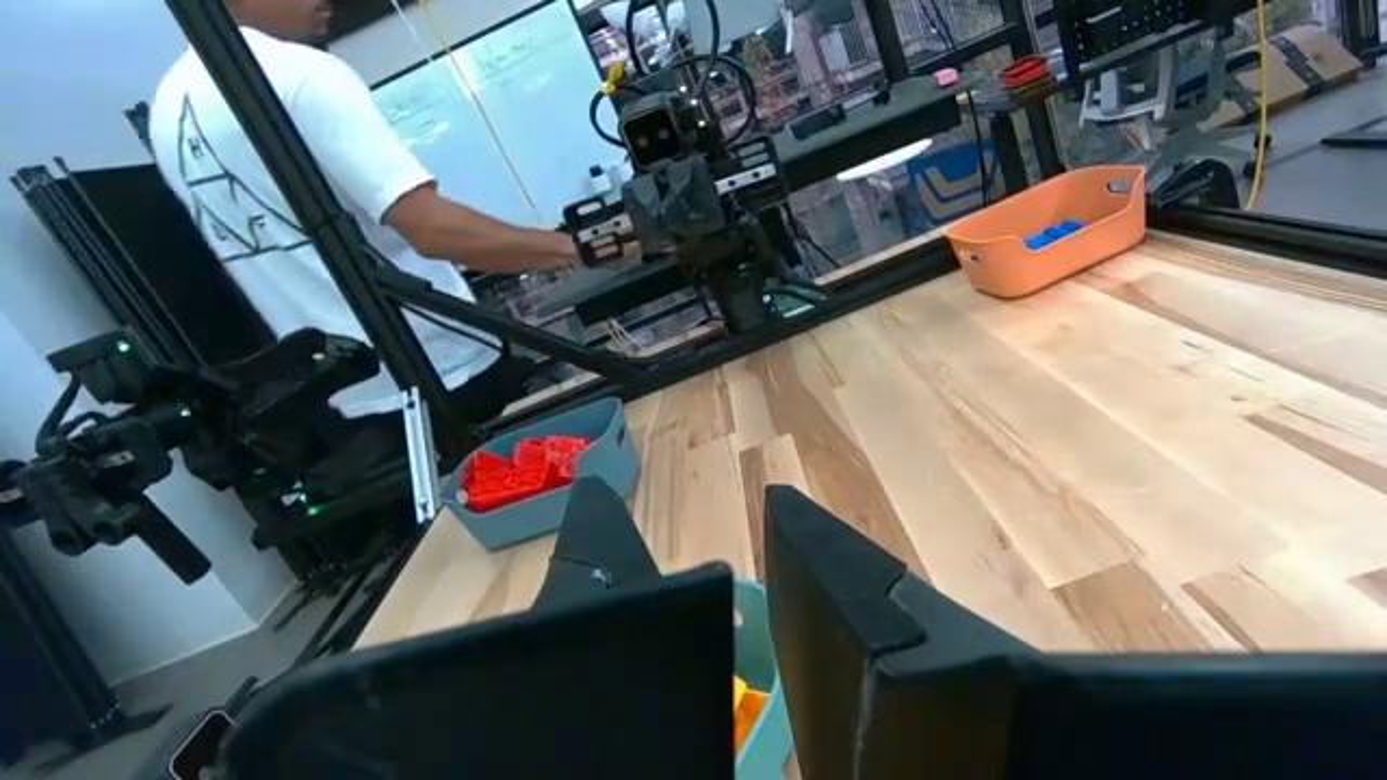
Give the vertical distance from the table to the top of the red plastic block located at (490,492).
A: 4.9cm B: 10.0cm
A
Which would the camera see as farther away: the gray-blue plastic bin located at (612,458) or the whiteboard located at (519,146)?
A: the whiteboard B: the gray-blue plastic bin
A
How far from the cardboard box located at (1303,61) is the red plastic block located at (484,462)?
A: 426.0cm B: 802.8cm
A
